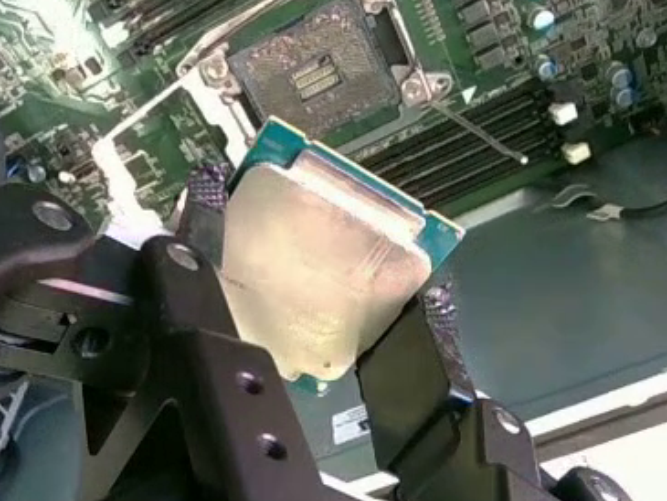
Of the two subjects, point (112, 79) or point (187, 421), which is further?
point (112, 79)

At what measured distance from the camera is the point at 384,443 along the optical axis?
0.456 feet

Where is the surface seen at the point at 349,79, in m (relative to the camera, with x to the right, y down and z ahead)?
(0.006, -0.072, 0.319)

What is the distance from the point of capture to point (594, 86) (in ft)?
1.086

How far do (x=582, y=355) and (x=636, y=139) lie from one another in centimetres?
13.3

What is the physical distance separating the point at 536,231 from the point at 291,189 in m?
0.215

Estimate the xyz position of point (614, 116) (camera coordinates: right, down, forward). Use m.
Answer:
(0.122, -0.058, 0.339)

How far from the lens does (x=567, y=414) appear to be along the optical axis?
0.740ft

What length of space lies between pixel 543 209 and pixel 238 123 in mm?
142

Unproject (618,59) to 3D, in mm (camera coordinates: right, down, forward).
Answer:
(119, -79, 326)

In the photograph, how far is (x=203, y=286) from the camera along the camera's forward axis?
0.105 meters

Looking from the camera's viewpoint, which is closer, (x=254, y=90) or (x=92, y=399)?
(x=92, y=399)

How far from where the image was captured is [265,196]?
13.8cm

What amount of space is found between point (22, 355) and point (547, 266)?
9.69 inches

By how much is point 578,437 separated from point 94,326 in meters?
0.175

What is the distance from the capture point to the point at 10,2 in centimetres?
29.5

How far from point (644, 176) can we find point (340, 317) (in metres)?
0.218

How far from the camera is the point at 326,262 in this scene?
0.145 metres

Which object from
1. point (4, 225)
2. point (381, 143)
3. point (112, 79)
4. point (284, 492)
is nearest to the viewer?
point (284, 492)

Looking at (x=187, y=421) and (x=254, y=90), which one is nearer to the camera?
(x=187, y=421)

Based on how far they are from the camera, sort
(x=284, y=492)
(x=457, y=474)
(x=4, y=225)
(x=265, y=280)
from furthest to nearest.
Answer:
(x=265, y=280) → (x=457, y=474) → (x=4, y=225) → (x=284, y=492)

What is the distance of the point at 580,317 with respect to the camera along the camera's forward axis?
10.71 inches

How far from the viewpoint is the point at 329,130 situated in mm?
329
